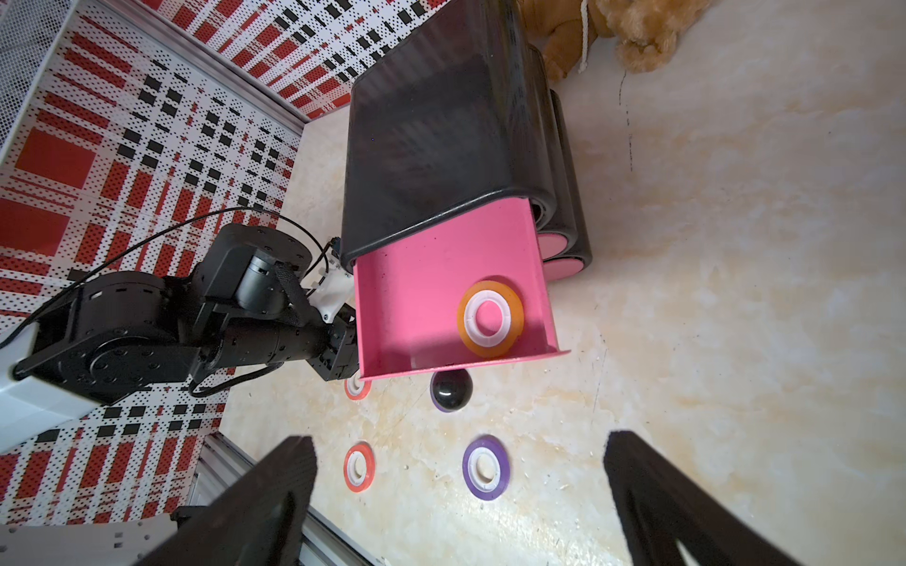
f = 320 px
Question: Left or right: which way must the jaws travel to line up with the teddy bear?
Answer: Right.

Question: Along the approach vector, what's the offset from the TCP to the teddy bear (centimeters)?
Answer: 33.8 cm.

